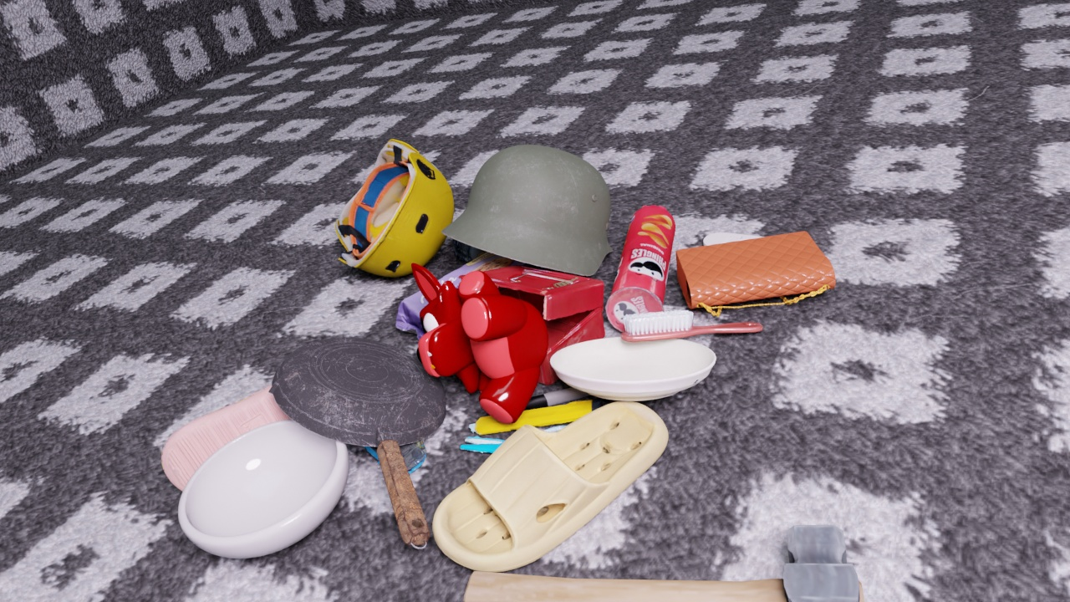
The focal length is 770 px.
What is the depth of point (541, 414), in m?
0.861
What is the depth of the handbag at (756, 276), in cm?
97.1
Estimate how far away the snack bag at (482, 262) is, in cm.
108.1
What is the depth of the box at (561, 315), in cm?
98.1
